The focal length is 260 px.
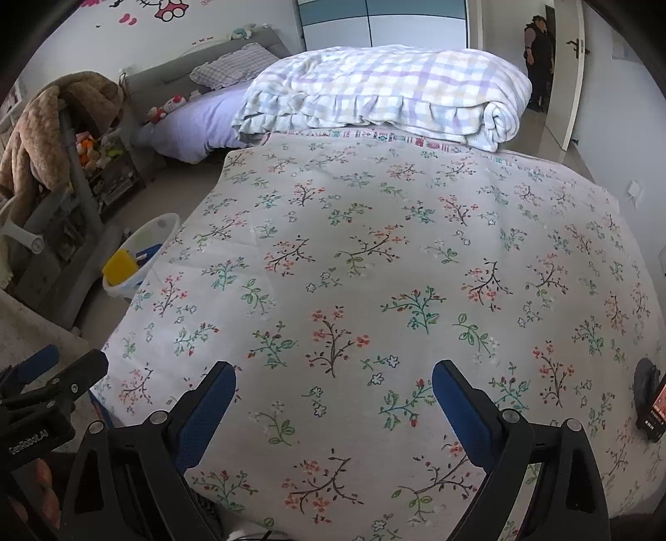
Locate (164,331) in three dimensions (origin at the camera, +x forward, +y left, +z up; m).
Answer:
(0.227, 0.180, -0.041)

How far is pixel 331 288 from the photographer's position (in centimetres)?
23.5

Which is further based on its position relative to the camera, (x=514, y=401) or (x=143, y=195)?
(x=143, y=195)

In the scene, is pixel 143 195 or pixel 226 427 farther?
pixel 143 195

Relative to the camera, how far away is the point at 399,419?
16.1cm

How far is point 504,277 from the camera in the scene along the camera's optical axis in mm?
214

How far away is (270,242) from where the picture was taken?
0.915 ft

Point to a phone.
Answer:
[654,410]

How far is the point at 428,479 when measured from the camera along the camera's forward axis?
0.132 metres

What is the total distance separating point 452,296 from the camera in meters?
0.212

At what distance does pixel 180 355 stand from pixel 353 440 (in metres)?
0.176

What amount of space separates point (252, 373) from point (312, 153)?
37.1 centimetres

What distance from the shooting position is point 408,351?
0.623ft

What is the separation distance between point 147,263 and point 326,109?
16.59 inches

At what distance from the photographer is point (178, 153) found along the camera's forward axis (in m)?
1.008

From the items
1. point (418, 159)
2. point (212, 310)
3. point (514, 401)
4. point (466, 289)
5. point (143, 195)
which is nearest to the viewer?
point (514, 401)

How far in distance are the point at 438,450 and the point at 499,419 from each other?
0.347 ft

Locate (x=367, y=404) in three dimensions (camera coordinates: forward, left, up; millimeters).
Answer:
(170, -23, -80)
